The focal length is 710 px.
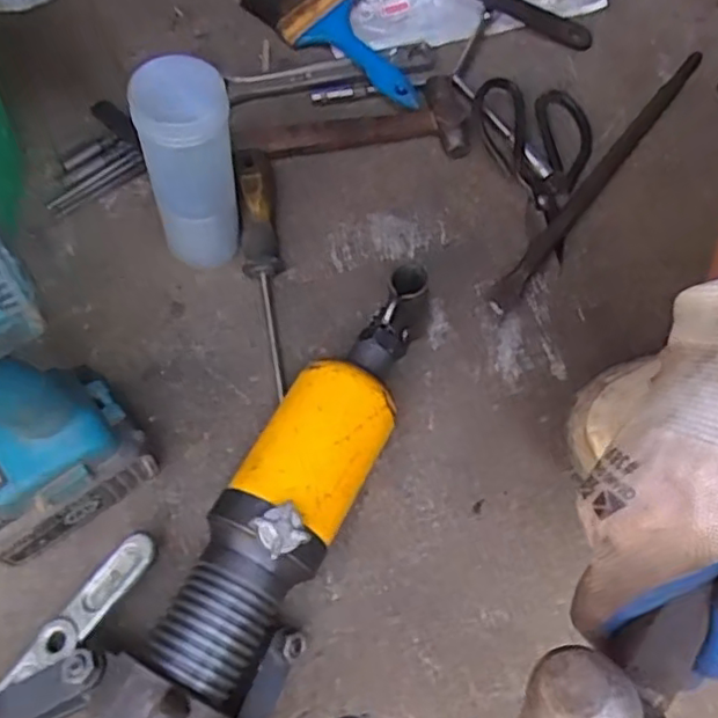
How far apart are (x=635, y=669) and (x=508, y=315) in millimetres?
328

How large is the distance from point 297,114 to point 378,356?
10.02 inches

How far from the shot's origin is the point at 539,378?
0.52 meters

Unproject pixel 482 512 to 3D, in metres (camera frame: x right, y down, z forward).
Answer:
(0.084, 0.104, 0.481)

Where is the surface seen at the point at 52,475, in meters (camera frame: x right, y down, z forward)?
(-0.168, 0.064, 0.392)

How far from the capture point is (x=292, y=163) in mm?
581

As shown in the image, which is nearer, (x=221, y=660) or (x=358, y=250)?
(x=221, y=660)

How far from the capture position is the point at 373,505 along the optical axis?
480 millimetres

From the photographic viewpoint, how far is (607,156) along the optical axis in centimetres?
60.0

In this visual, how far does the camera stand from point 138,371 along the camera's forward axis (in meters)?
0.51

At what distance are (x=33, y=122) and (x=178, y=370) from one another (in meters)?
0.23

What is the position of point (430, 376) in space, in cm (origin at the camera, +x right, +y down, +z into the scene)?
(5.2, 1.3, 51.7)

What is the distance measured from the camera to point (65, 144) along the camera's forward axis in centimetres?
56.4

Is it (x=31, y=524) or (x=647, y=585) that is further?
(x=31, y=524)

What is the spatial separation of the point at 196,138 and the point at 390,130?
22.6 cm

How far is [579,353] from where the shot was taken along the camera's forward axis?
53.3 centimetres

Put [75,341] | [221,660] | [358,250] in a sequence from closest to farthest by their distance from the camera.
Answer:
[221,660], [75,341], [358,250]

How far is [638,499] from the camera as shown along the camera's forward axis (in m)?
0.25

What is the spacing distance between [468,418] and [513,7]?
0.40 m

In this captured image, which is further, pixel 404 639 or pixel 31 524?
pixel 404 639

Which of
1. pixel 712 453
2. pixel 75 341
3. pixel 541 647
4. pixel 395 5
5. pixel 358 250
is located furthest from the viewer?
pixel 395 5

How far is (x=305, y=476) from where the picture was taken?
40.2 cm

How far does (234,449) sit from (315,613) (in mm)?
120
